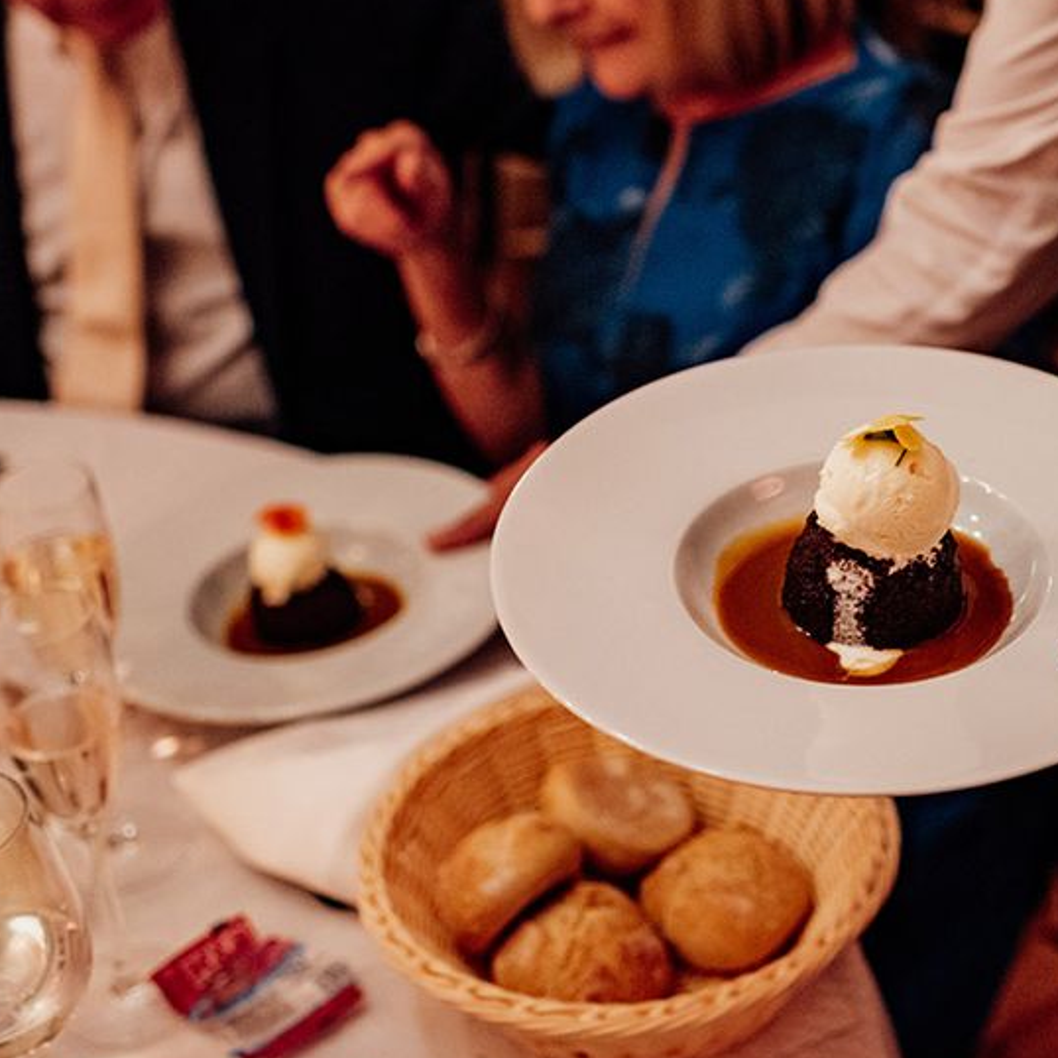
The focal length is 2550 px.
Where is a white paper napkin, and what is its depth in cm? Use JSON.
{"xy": [331, 775], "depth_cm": 125.8}
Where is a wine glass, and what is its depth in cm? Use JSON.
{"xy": [69, 758], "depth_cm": 117.8}
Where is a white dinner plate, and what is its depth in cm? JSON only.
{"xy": [758, 470], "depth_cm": 111.9}
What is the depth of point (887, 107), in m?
1.664
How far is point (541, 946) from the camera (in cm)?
114.5
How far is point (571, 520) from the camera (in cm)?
106.7
